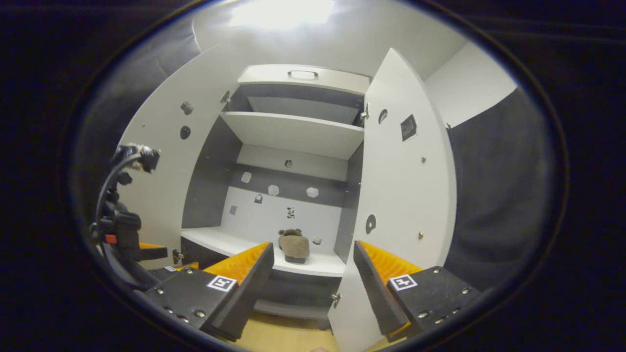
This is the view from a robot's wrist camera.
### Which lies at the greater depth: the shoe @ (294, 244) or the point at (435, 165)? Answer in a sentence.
The shoe @ (294, 244) is deeper.

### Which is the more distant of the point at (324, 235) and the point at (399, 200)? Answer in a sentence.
The point at (324, 235) is more distant.

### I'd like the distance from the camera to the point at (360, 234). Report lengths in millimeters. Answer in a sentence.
The depth is 300 mm.

